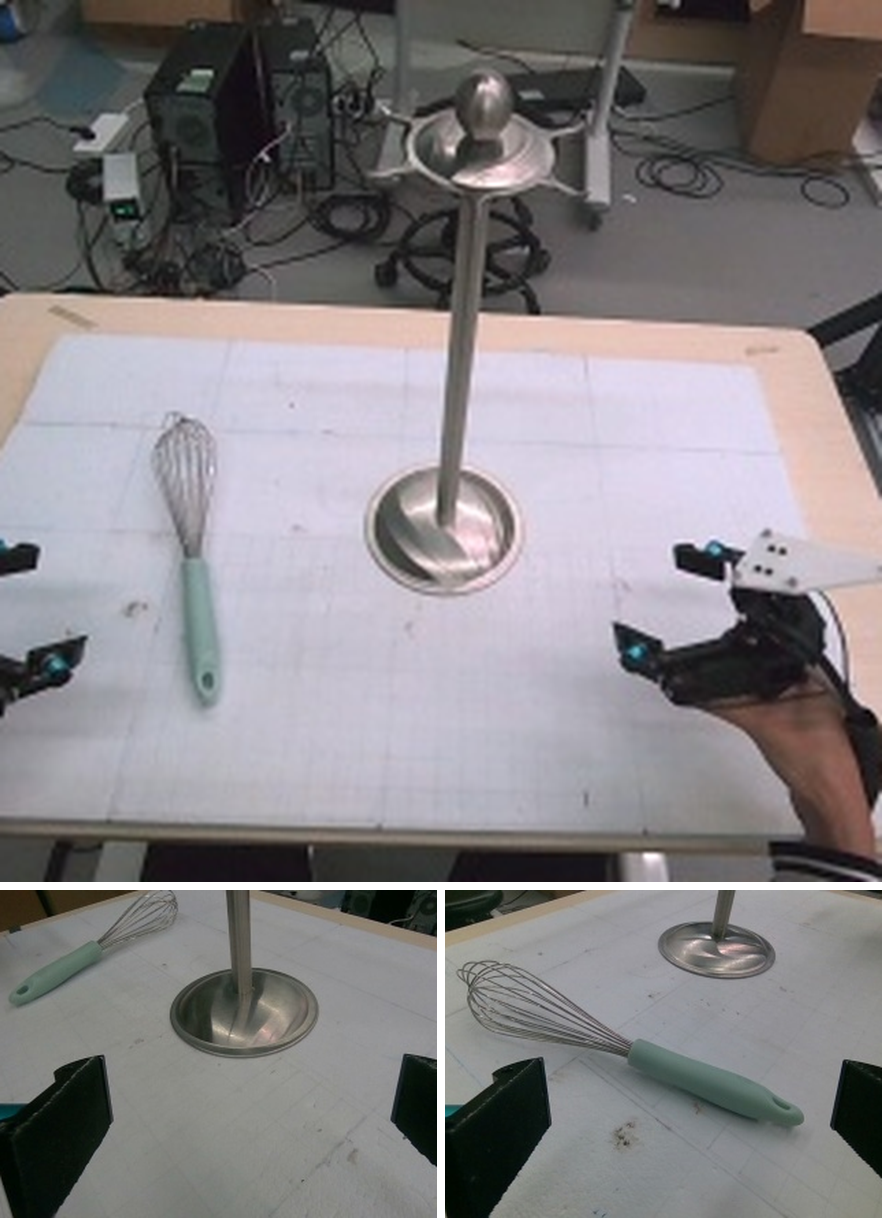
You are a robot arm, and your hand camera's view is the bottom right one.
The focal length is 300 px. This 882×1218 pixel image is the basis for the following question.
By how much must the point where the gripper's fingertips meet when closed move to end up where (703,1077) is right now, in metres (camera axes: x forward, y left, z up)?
(0.092, -0.019, -0.010)

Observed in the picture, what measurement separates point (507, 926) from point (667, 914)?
23.5 cm

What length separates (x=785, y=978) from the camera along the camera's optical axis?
345mm

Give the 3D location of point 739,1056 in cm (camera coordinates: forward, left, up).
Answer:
(24.9, -6.4, -0.2)

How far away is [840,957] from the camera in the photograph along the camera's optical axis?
1.288 ft

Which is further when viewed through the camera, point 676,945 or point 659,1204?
point 676,945

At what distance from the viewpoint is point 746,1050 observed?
0.254 metres

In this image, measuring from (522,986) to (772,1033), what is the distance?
0.826 feet

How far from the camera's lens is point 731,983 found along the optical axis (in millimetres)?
328

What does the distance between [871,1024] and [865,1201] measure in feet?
0.616

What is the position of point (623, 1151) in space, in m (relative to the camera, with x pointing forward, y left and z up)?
(0.183, 0.025, -0.061)

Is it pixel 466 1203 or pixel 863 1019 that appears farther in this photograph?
pixel 863 1019

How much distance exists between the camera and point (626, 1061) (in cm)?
23.6

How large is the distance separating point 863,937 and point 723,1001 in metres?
0.305

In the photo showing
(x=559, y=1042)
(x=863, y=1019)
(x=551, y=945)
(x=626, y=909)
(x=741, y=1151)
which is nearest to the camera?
(x=741, y=1151)

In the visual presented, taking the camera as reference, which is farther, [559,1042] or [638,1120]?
[559,1042]

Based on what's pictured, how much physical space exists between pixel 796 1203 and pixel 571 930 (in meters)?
0.398

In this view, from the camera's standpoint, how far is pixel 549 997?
11.42 inches

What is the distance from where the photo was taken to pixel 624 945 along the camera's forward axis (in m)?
0.377

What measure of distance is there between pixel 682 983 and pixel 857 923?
0.367m

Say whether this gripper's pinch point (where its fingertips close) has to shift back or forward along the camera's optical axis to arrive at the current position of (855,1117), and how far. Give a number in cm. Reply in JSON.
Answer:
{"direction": "back", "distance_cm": 2.6}

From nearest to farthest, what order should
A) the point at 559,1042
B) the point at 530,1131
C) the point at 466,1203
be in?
the point at 466,1203 < the point at 530,1131 < the point at 559,1042

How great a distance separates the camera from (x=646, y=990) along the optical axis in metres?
0.308

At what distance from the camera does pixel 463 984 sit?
0.964 feet

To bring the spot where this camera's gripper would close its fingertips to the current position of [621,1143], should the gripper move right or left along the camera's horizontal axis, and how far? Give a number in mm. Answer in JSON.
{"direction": "left", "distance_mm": 36}

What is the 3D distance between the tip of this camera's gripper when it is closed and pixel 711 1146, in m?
0.096

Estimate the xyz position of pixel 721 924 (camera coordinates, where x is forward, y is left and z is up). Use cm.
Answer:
(36.5, -7.2, 16.0)
